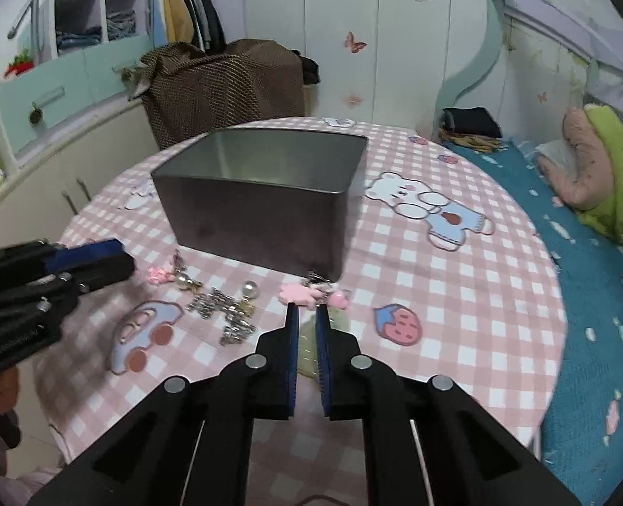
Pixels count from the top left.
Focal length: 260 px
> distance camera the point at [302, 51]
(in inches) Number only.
44.7
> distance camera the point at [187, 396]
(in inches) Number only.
2.5
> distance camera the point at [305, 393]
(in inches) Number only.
4.7
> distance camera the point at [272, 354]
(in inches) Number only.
3.4
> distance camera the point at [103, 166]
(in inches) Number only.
25.0
